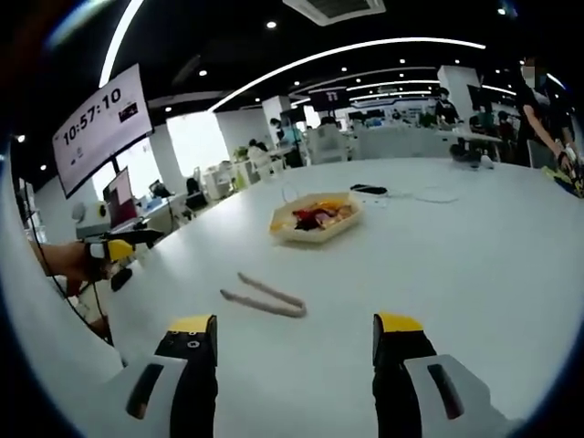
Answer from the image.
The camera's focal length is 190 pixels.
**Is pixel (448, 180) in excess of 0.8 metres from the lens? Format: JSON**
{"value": false}

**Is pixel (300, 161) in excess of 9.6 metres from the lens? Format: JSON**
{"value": false}

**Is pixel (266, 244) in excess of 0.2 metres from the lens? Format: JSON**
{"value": true}

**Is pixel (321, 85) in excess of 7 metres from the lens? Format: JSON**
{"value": false}

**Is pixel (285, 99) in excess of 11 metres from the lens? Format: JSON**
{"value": false}

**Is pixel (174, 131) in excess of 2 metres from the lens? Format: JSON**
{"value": true}

